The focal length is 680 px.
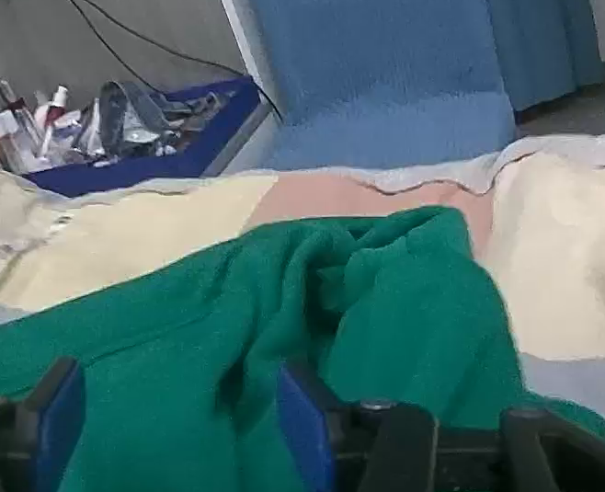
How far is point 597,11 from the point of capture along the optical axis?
66.86 inches

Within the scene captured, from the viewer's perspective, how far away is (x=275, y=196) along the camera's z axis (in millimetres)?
504

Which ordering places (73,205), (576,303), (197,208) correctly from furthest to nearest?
(73,205) > (197,208) > (576,303)

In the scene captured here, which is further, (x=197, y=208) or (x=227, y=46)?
(x=227, y=46)

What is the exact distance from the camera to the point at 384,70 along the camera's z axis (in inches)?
41.33

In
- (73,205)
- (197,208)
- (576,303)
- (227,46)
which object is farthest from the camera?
(227,46)

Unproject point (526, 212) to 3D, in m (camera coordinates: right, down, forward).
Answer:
(0.128, -0.018, 0.373)

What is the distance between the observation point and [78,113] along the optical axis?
1.176 metres

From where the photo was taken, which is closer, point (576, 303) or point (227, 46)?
point (576, 303)

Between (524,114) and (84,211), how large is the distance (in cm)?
145.8

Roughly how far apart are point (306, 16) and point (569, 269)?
826mm

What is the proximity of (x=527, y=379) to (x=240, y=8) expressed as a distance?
955 mm

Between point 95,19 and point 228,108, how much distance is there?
339 millimetres

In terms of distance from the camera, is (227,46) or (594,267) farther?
(227,46)

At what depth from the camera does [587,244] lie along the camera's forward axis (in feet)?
1.097

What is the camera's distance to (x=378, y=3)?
3.279 feet

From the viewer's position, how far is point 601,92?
1734 mm

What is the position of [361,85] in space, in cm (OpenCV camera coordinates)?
(9.9, -25.5, 107.5)

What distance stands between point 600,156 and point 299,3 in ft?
2.435

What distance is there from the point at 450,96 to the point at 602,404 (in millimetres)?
842

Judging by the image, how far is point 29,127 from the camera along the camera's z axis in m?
1.147

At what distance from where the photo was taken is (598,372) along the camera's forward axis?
0.269 m

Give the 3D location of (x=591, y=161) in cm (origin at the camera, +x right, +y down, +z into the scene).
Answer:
(18.5, -5.1, 40.4)
